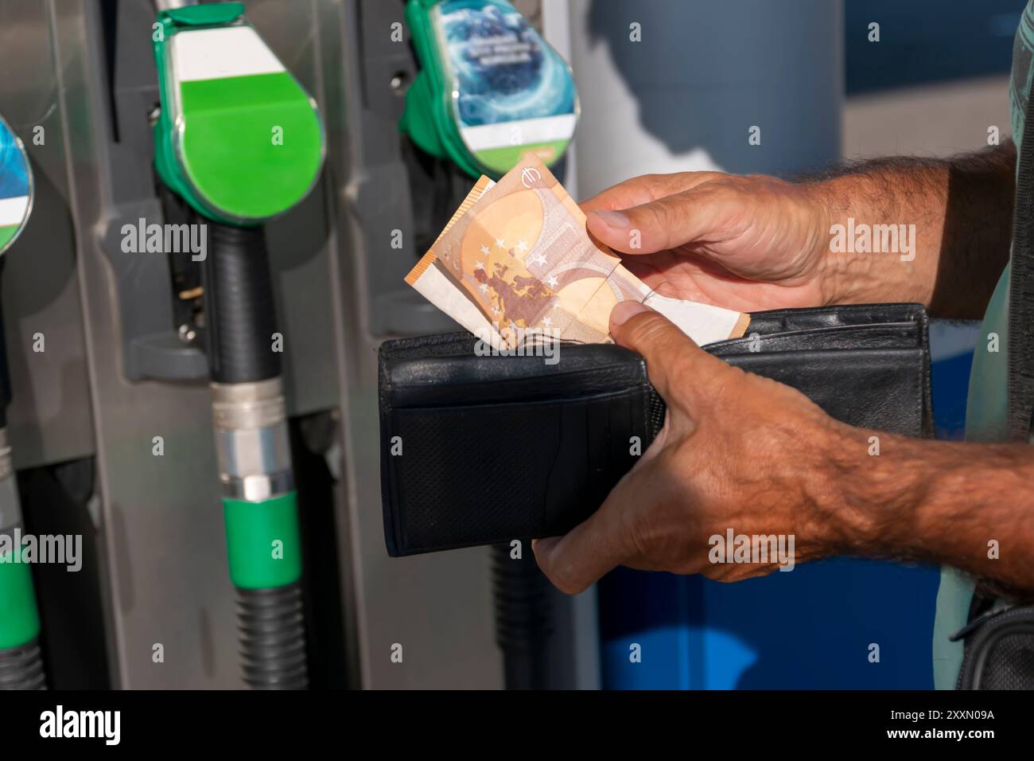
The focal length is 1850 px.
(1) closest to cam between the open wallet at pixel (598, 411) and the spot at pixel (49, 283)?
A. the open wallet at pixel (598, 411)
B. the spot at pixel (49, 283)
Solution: A.
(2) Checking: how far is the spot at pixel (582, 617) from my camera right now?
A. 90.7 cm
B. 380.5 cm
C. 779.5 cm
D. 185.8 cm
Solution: A.
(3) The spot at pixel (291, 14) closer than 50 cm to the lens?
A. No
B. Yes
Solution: A.
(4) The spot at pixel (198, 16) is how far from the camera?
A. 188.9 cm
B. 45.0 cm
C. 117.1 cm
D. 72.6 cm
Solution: D.
